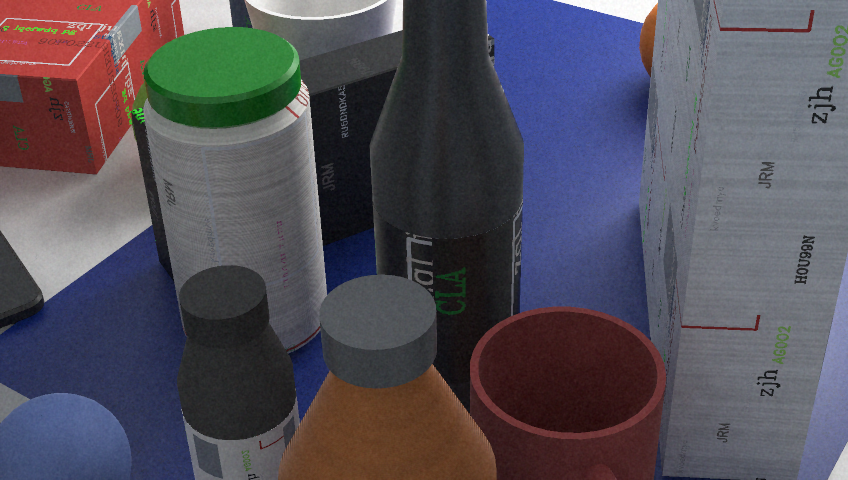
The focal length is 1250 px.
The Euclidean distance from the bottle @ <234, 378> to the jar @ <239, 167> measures 11.6 cm.
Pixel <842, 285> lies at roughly 62.8 cm from the camera.
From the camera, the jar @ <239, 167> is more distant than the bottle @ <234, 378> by 8.5 cm.
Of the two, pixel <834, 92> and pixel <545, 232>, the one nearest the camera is pixel <834, 92>.
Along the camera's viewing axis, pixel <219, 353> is 43.2 cm out.
